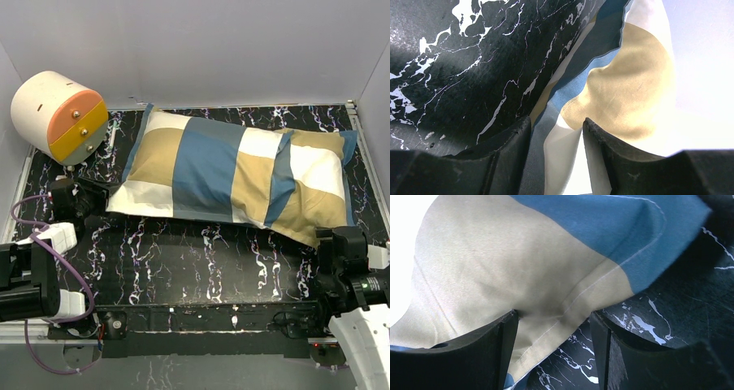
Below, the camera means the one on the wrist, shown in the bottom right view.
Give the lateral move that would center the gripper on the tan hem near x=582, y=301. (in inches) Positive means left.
-0.9
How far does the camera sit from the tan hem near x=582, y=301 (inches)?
5.2
